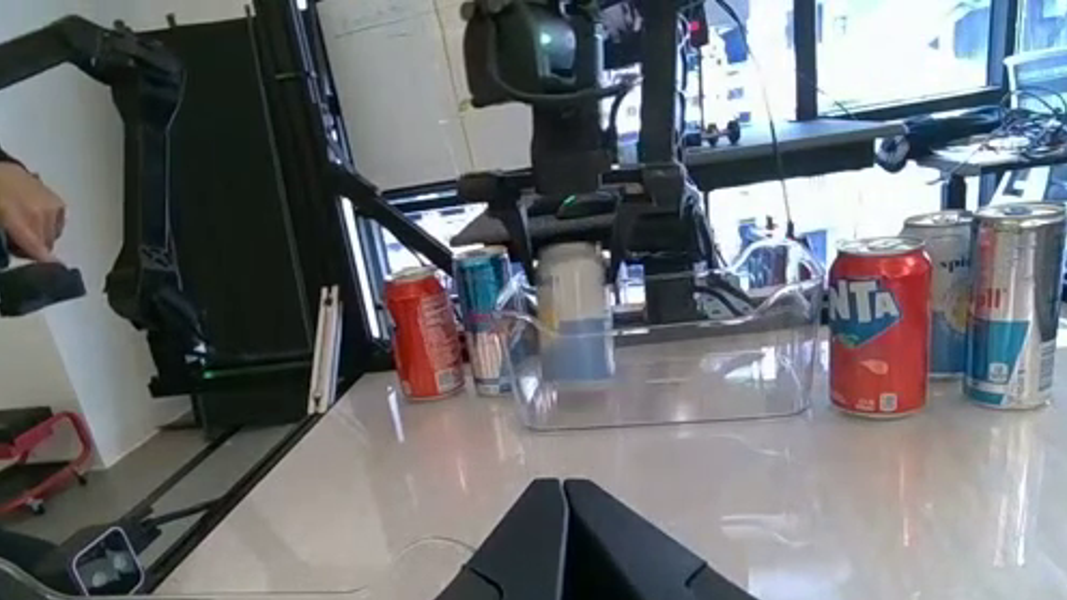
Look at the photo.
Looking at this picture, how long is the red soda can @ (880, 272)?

Roughly 12.5cm at its longest.

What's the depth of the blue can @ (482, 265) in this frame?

Depth: 65.5cm.

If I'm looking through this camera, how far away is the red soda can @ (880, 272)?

The camera is 46.6cm from the red soda can @ (880, 272).

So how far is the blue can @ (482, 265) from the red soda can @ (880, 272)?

approx 33.4cm

